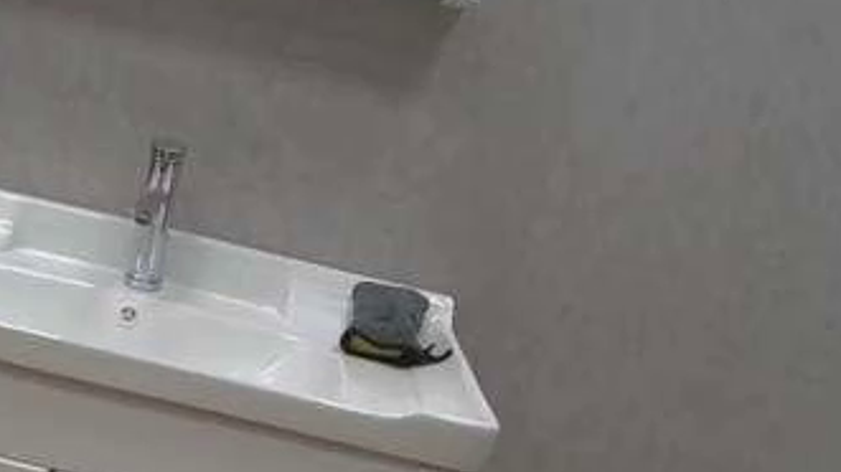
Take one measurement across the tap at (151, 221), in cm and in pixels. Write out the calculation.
Actual span ≈ 19.0 cm
Edges: (140, 290), (166, 140)
Apparent span = √((166 − 140)² + (290 − 140)²) = 152 px
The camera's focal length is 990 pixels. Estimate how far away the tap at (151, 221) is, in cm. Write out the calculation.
Distance from the camera = focal length × actual span ÷ apparent span = 990 × 19.0 ÷ 152 = 123.8 cm
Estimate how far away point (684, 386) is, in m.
1.321
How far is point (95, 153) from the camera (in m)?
1.275
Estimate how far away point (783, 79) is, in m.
1.220
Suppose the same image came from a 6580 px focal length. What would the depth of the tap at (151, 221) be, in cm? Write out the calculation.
Distance from the camera = focal length × actual span ÷ apparent span = 6580 × 19.0 ÷ 152 = 822.5 cm
